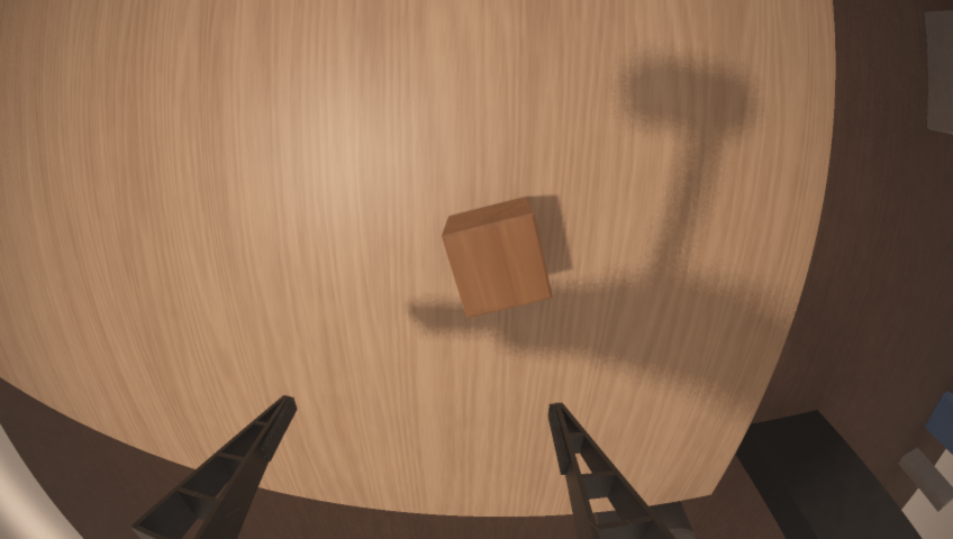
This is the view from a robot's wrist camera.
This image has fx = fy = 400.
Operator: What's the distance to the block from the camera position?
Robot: 6 in
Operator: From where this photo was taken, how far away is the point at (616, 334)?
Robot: 9 in
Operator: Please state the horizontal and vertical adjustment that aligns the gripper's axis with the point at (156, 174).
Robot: left by 7 in, up by 3 in
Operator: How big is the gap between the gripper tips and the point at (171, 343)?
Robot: 9 in
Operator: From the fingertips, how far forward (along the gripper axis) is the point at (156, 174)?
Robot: 4 in
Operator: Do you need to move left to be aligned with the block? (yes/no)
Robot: no
